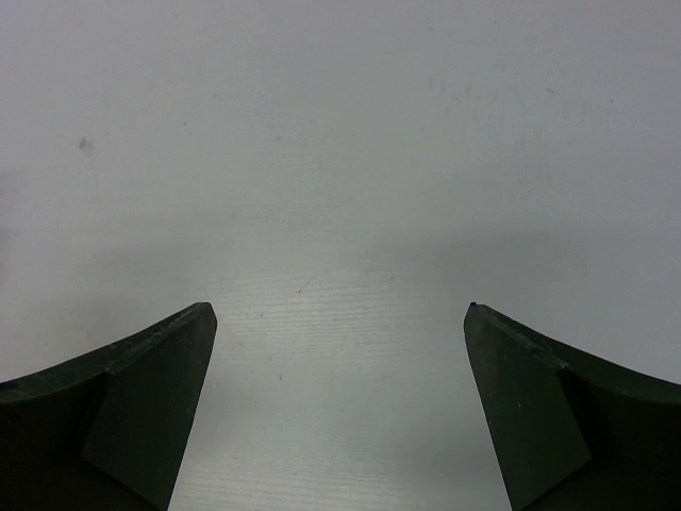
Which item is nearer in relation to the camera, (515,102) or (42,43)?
(515,102)

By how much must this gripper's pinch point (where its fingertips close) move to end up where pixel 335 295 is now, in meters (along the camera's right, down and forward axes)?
(-0.001, 0.012, 0.182)

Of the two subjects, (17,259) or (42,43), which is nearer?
(17,259)

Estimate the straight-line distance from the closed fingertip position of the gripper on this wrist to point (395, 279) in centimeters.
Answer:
18.2

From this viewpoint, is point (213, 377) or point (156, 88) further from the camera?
point (156, 88)

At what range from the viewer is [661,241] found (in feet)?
0.98

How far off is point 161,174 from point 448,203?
0.26 metres

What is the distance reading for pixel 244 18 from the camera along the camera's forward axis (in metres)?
0.41

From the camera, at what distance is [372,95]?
36.9 cm

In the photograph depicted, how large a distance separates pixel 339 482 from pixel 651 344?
0.776 ft

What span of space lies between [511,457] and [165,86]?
1.415 ft

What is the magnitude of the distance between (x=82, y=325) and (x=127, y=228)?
93 millimetres

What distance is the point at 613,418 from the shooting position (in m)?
0.07

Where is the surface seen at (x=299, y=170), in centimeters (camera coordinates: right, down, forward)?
(-3.2, -7.2, 36.3)

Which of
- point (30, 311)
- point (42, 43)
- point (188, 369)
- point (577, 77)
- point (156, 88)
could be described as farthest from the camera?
point (42, 43)

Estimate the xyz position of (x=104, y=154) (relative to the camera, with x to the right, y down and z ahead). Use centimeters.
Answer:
(-22.6, -9.6, 40.4)

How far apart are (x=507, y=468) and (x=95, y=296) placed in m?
0.37

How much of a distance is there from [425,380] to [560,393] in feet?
0.76

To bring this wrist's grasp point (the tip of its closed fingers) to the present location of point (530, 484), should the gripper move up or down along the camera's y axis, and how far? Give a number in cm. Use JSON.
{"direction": "down", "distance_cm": 3.3}

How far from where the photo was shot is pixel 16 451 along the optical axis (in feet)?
0.20

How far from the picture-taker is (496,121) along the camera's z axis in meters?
0.34

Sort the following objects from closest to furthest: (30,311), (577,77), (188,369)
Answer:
(188,369) → (577,77) → (30,311)

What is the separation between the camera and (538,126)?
33.6 centimetres

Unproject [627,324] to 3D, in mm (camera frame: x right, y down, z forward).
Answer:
(203, 49, 289)

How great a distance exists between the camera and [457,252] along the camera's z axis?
1.058ft

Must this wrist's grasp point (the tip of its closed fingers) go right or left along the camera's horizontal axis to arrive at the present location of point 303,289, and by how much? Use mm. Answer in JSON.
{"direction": "left", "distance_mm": 26}

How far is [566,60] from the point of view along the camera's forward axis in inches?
13.60
